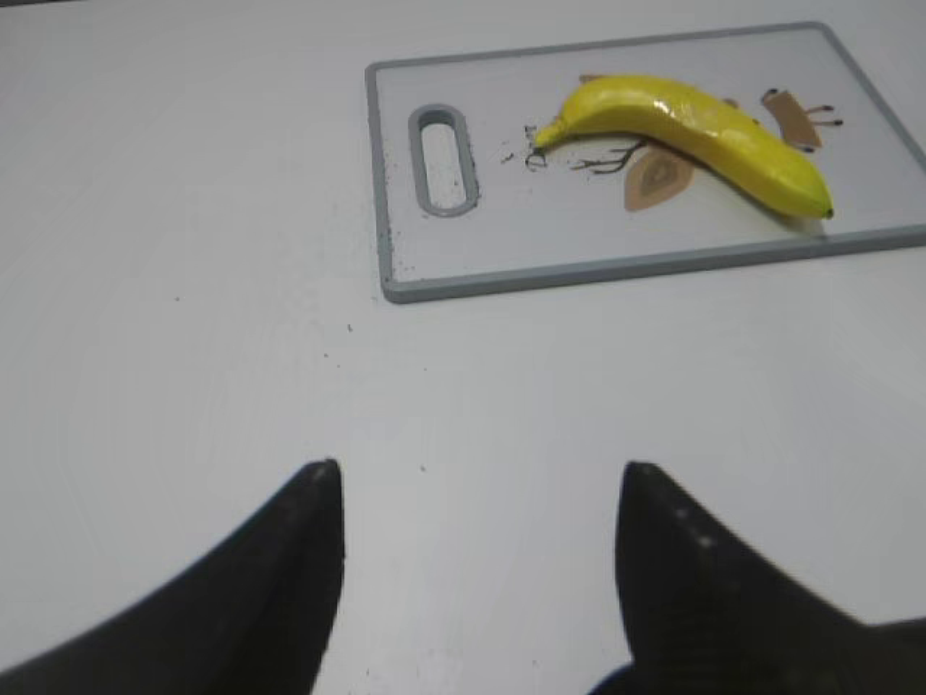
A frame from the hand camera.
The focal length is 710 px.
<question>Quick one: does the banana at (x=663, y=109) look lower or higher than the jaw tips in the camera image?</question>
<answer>Higher.</answer>
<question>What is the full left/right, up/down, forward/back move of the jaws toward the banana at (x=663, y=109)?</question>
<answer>12.2 cm right, then 4.3 cm up, then 37.6 cm forward.</answer>
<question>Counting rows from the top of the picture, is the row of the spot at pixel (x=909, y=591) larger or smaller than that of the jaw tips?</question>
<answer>Larger.</answer>
